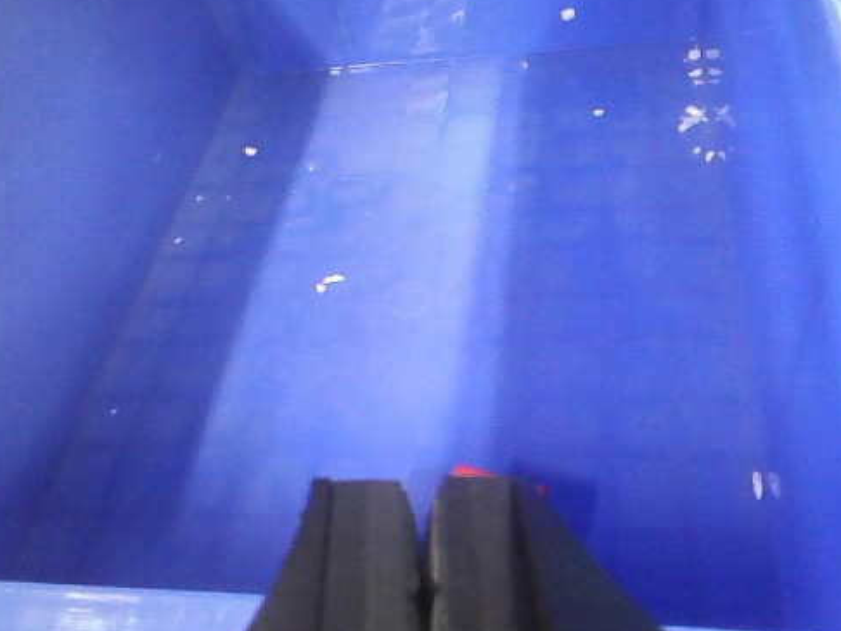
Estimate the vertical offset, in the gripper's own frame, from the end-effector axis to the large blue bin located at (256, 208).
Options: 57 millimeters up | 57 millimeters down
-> 57 millimeters down
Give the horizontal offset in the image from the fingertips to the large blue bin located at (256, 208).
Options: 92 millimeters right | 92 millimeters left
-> 92 millimeters left
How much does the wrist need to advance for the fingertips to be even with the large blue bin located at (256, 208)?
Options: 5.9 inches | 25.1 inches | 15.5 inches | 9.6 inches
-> 15.5 inches
